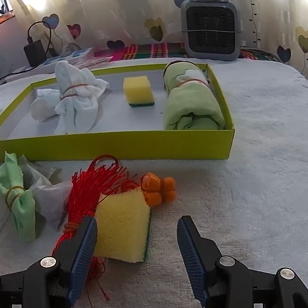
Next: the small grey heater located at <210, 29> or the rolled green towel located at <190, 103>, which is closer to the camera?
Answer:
Should be the rolled green towel.
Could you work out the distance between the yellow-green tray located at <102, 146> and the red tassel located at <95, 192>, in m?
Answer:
~0.047 meters
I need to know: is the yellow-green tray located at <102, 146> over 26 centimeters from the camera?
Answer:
nope
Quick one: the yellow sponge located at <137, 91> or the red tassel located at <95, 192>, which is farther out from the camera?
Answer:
My answer is the yellow sponge.
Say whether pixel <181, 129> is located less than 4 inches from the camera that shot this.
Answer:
nope
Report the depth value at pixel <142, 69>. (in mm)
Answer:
I'd say 277 millimeters.
